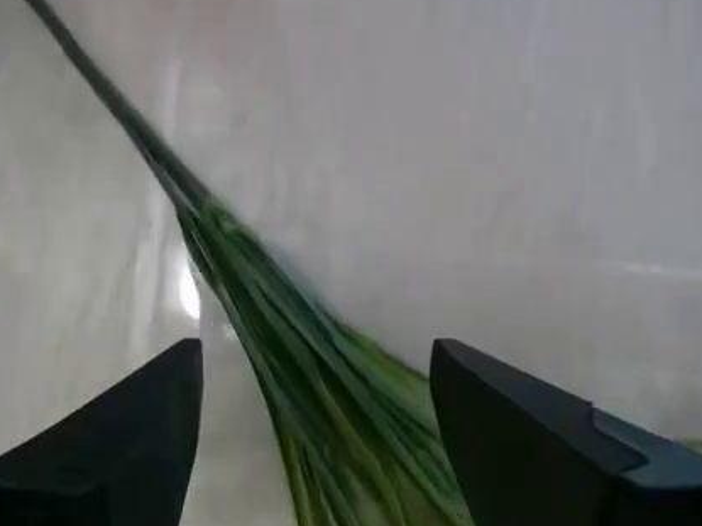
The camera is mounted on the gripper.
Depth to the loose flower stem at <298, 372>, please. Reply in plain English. About 16.8 cm from the camera.
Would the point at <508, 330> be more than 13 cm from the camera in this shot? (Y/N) Y
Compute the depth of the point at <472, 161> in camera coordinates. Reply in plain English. Its depth is about 17.8 cm.
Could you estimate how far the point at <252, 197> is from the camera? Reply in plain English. Somewhere near 17.5 cm.
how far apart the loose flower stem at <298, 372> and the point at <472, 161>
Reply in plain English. Roughly 8.5 cm in a straight line.
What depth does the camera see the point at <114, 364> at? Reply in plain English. 16.9 cm, roughly.
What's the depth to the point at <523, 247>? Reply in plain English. Close to 17.5 cm.
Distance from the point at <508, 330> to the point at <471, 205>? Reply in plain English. ~4.0 cm
